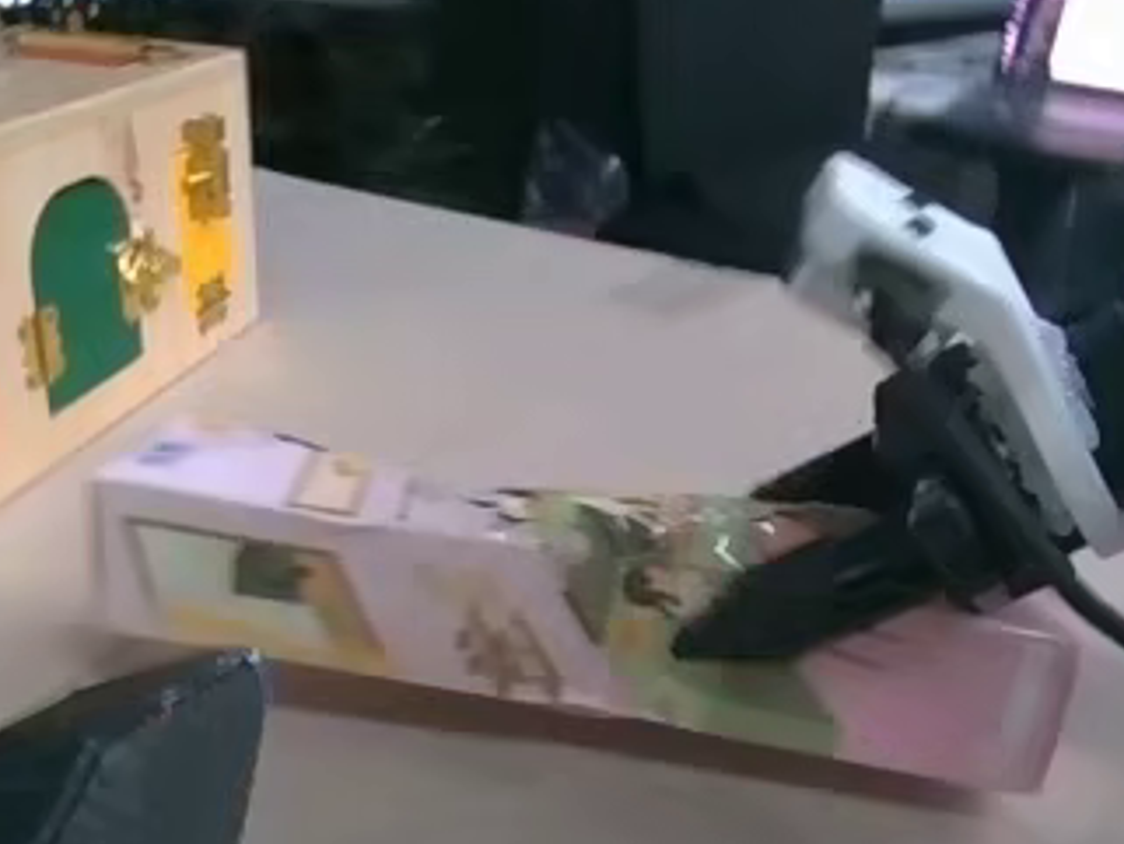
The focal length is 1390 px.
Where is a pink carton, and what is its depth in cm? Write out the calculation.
Position in the image: (278, 548)
Edges: (96, 501), (1070, 680)
Size in the image = sqrt((1070 - 96)^2 + (680 - 501)^2) = 990 px
Actual size: about 25.4 cm
Distance from the camera = focal length * actual size / size in the image = 1390 * 25.4 / 990 = 35.7 cm
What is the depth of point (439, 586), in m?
0.354
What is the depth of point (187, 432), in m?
0.388
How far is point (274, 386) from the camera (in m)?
0.587
